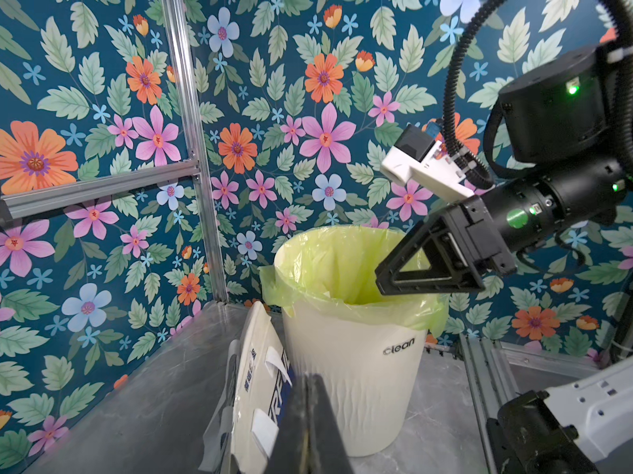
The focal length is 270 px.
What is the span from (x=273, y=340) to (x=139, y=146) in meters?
0.507

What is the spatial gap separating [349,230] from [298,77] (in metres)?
0.348

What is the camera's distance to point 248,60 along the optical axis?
62.0 centimetres

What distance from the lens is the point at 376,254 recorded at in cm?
52.8

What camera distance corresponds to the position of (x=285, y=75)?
0.606m

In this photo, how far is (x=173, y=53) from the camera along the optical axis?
63.8 cm

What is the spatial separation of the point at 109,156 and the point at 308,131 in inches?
16.38

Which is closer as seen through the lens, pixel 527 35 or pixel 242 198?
pixel 527 35

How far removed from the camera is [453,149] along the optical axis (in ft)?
0.814

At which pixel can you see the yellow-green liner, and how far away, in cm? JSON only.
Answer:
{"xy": [340, 267], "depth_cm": 55.4}

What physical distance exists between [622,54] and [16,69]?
2.255 ft

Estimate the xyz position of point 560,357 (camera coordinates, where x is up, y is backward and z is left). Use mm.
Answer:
(-261, -622, -565)

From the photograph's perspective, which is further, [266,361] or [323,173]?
[323,173]

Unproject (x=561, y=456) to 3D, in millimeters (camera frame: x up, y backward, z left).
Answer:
(-241, -314, -288)

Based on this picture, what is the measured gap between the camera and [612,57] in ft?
0.583

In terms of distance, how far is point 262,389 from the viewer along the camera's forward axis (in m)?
0.308

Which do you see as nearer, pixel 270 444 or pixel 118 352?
pixel 270 444

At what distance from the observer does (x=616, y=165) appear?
0.201 meters
